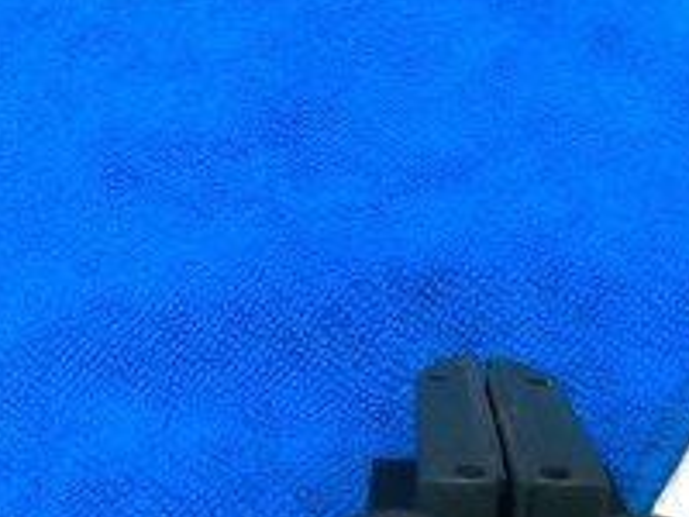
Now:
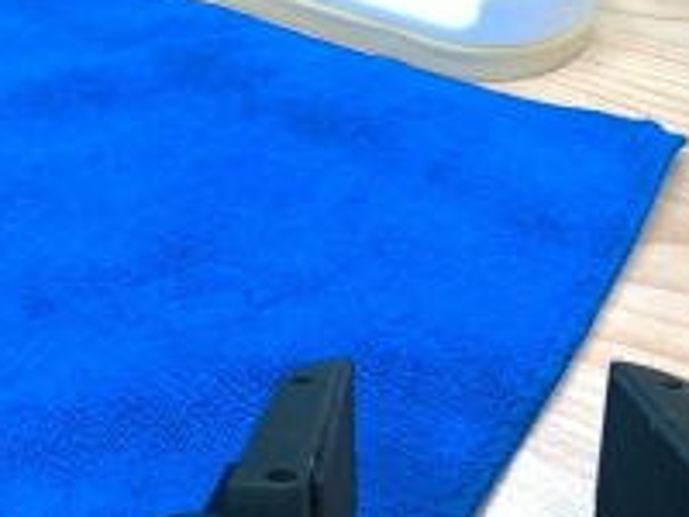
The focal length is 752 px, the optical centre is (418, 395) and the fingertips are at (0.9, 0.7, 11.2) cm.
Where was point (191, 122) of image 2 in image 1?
out of view
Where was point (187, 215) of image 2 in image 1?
[297, 73]
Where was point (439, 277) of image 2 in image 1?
[612, 170]
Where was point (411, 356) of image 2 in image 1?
[589, 269]
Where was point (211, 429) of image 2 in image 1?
[340, 344]
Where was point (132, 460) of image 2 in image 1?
[243, 379]
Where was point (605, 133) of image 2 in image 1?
out of view
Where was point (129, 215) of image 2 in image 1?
[226, 70]
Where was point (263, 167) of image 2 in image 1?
[387, 18]
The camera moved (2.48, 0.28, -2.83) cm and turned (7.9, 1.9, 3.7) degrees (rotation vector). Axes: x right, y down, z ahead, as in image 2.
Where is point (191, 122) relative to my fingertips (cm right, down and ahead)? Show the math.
In image 1: out of view, so can't triangulate
Depth by eye ≈ 21.4 cm
Right of the camera = (x - centre x) × depth / focal length = (191 - 418) × 21.4 / 752 = -6.5 cm
Down from the camera = (y - centre y) × depth / focal length = (122 - 395) × 21.4 / 752 = -7.8 cm
Offset = (right, down, depth) - fingertips = (-6.5, -7.8, 21.4) - (0.9, 0.7, 11.2) = (-7.4, -8.5, 10.2) cm
Between the fingers? no
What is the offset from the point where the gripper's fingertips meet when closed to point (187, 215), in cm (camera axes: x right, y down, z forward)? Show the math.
In image 1: (297, 73)
Lens distortion: small
With the camera's turn undone = (297, 73) rotated by (-7.9, -1.9, -3.7) degrees = (261, 197)
Shift in x = 261 - 187 = 74 px
Pixels from centre = 261 - 418 = -157 px
Depth = (focal length × move right - pixels from centre × move ahead) / shift = (752 × 2.48 - (-157) × (-2.83)) / 74 = (1864.96 - 444.31) / 74 = 1420.65 / 74 = 19.2 cm
Right of the camera = (x - centre x) × depth / focal length = (187 - 418) × 19.2 / 752 = -5.9 cm
Down from the camera = (y - centre y) × depth / focal length = (215 - 395) × 19.2 / 752 = -4.6 cm
Offset = (right, down, depth) - fingertips = (-5.9, -4.6, 19.2) - (0.9, 0.7, 11.2) = (-6.8, -5.3, 8.0) cm
Between the fingers? no
